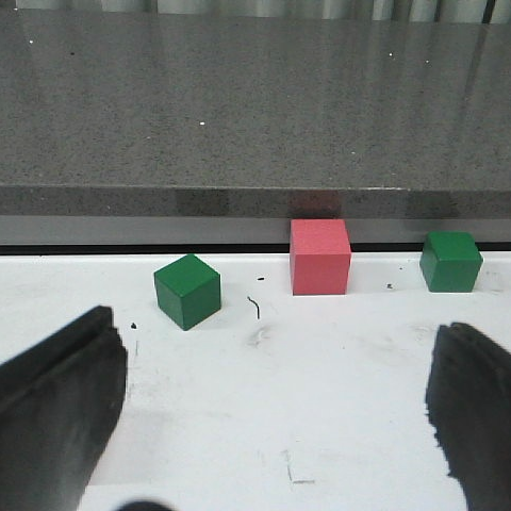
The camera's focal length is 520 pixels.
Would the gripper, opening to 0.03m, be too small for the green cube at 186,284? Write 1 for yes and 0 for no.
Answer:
1
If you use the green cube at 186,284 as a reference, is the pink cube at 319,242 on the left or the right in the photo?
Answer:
Right.
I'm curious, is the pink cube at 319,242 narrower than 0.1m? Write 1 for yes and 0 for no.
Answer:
1
